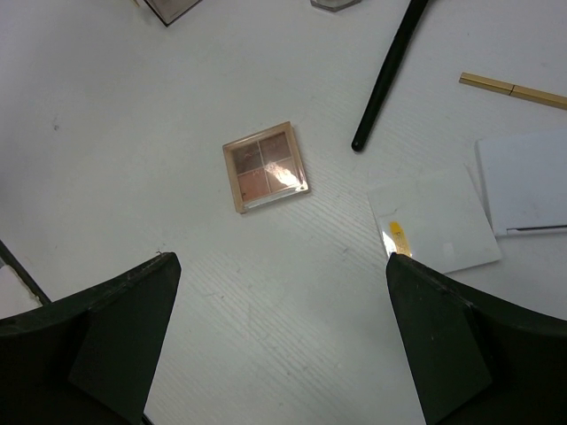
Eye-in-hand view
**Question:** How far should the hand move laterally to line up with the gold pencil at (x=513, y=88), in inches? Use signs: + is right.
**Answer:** 7.2

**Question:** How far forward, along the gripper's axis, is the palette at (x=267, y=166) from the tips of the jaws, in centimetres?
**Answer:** 15.2

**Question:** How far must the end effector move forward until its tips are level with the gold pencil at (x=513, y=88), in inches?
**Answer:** 6.7

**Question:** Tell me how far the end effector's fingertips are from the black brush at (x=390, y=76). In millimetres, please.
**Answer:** 219

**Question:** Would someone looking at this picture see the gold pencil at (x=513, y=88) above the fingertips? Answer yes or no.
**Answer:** Yes

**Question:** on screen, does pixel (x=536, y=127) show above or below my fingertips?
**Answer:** Above

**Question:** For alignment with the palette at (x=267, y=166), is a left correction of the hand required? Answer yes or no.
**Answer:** Yes

